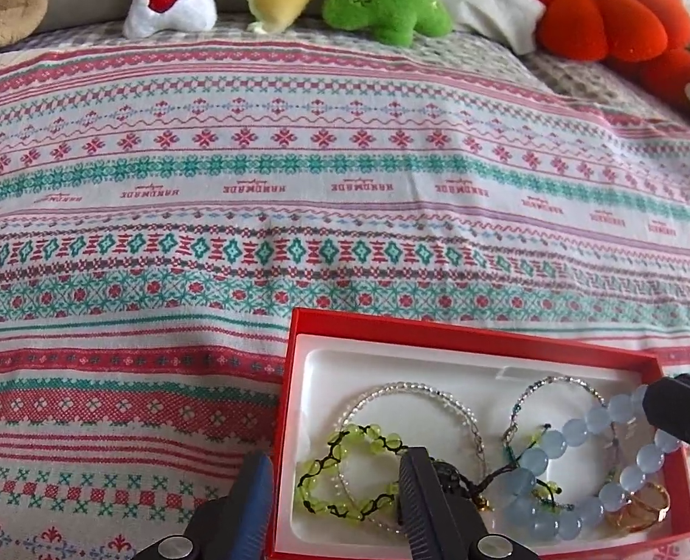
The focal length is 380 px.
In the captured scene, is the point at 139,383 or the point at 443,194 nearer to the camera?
the point at 139,383

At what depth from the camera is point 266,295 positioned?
0.226 meters

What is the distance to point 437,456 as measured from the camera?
0.159 metres

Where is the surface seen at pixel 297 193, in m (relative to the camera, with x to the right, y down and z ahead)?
(-0.031, -0.058, 0.291)

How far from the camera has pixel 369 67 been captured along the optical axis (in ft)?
1.186

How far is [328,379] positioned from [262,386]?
4.6cm

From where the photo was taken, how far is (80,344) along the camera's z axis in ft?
0.637

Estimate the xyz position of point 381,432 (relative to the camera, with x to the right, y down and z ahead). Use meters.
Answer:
(0.014, 0.058, 0.162)

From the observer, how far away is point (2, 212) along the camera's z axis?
0.254 meters

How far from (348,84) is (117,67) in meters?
0.203

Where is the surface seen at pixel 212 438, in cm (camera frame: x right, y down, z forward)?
(-5.9, 6.9, 18.1)

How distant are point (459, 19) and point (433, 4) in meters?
0.132

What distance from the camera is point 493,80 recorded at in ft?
1.302

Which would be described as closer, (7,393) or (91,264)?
(7,393)

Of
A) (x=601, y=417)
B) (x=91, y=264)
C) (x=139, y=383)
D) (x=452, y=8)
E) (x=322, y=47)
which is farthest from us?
(x=452, y=8)

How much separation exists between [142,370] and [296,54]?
0.302 m

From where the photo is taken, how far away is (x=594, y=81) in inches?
22.96

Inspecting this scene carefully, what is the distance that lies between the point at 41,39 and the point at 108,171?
16.87 inches

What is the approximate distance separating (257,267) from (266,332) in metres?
0.042

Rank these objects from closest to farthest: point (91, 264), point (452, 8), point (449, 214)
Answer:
point (91, 264)
point (449, 214)
point (452, 8)

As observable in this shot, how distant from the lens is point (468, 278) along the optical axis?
247 mm

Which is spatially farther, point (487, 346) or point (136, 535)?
point (487, 346)

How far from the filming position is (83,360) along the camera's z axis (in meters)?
0.188
